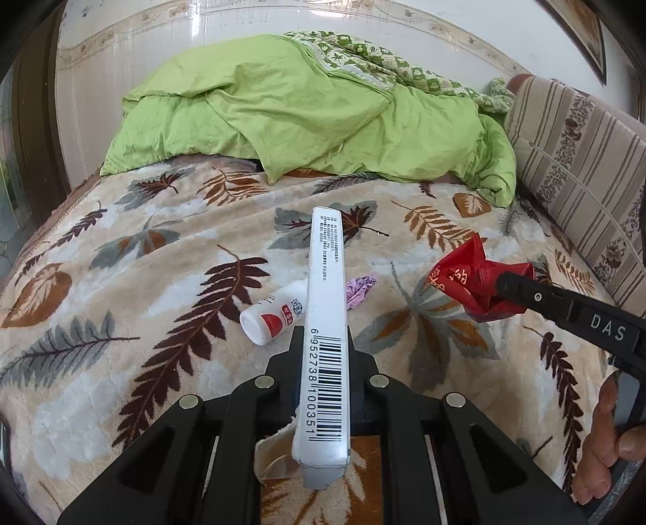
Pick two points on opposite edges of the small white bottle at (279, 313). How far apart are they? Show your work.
True size ≈ 2.7 cm
Opposite edges: (269, 296), (288, 326)
Size in pixels = √((288 − 269)² + (326 − 296)²) = 36 px
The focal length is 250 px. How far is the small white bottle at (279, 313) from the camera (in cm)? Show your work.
Depth = focal length × true size / size in pixels = 250 × 2.7 / 36 = 18.8 cm
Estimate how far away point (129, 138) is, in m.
0.38
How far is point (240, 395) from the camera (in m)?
0.07
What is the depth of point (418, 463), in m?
0.04
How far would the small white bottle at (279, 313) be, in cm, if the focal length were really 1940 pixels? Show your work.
Depth = focal length × true size / size in pixels = 1940 × 2.7 / 36 = 145.5 cm
